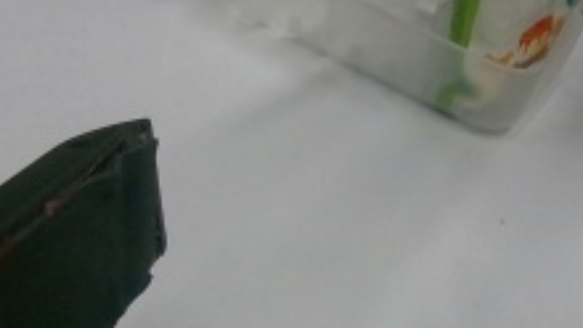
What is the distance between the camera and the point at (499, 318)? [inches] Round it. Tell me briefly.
Looks like 9 in.
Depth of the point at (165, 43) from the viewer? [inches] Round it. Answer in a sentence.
The point at (165, 43) sits about 15 in away.
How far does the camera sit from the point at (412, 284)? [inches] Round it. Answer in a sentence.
I'd say 10 in.
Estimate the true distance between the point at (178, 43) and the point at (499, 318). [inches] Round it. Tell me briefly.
Looks like 10 in.
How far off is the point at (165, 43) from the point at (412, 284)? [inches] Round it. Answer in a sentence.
I get 9 in.
